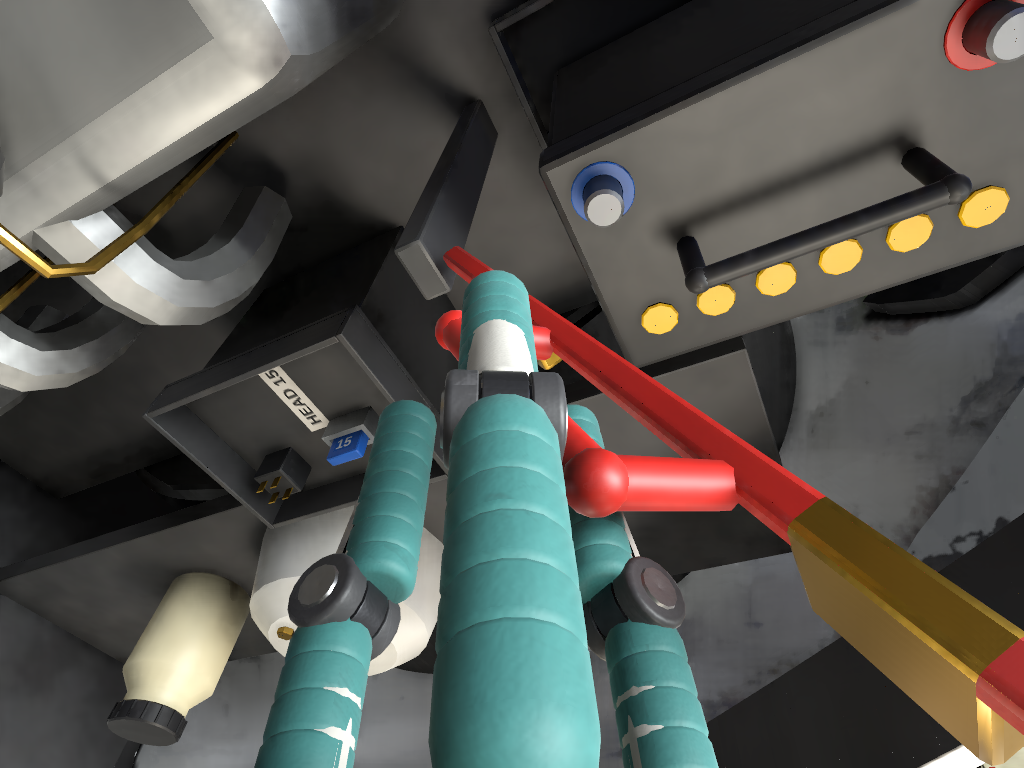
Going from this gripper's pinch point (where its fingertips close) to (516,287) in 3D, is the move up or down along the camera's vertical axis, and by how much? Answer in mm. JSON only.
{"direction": "up", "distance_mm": 26}

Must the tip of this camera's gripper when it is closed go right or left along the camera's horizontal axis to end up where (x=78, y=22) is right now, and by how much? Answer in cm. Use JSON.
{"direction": "left", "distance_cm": 15.9}

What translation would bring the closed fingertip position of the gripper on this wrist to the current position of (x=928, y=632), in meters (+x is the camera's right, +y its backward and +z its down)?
(0.060, 0.051, 0.026)

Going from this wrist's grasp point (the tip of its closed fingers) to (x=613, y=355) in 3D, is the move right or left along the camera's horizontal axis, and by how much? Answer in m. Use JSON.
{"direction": "right", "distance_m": 0.031}

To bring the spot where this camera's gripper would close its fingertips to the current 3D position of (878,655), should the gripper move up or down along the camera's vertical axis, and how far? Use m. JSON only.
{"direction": "down", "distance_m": 0.038}

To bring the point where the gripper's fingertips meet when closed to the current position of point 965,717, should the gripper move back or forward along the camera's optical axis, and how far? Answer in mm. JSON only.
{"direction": "back", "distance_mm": 47}

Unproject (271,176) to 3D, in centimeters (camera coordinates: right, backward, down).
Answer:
(-20.1, -49.7, -17.3)

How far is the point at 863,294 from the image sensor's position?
304 millimetres

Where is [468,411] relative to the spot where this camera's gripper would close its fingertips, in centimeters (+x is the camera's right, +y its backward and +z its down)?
(-0.1, 5.6, -0.4)

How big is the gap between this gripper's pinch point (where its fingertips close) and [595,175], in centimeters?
18.1

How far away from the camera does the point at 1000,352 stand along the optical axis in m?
0.648

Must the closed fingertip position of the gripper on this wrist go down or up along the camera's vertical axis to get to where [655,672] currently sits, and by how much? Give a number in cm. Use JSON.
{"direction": "down", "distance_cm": 3.9}

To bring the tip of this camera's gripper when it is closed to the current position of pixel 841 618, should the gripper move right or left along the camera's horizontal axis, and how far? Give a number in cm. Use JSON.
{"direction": "right", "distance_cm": 6.2}

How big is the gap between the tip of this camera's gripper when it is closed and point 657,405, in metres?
0.038

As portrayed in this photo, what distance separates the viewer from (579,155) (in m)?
0.271

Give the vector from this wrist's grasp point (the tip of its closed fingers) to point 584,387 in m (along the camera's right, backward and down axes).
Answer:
(0.061, -0.333, -0.004)

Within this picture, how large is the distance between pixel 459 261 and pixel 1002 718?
219 mm

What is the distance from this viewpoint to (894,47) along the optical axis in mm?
235
